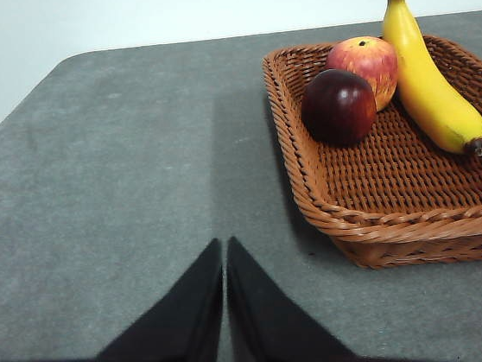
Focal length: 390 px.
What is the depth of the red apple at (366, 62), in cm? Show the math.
True size: about 6.7 cm
Opposite edges: (341, 42), (395, 86)
Apparent size = sqrt((395 - 341)^2 + (86 - 42)^2) = 70 px
Depth = focal length * true size / apparent size = 390 * 6.7 / 70 = 37.3 cm
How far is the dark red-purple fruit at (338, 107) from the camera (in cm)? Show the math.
True size: about 6.3 cm
Opposite edges: (331, 143), (346, 71)
Apparent size = sqrt((346 - 331)^2 + (143 - 71)^2) = 74 px
Depth = focal length * true size / apparent size = 390 * 6.3 / 74 = 33.2 cm
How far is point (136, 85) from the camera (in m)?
0.56
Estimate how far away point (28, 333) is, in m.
0.24
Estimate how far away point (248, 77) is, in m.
0.54
